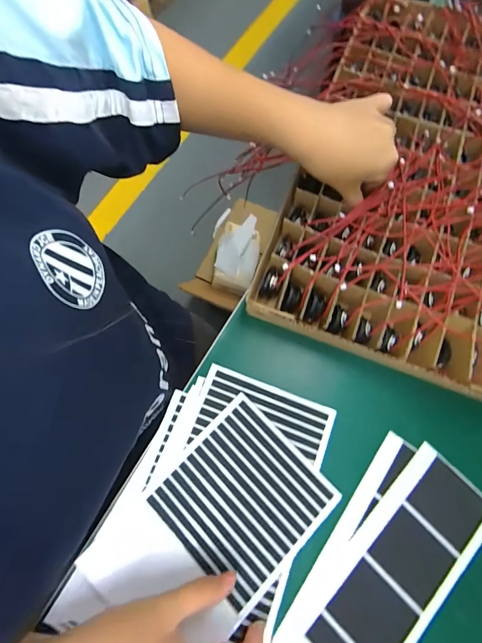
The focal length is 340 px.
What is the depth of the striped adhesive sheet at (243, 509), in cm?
28.8
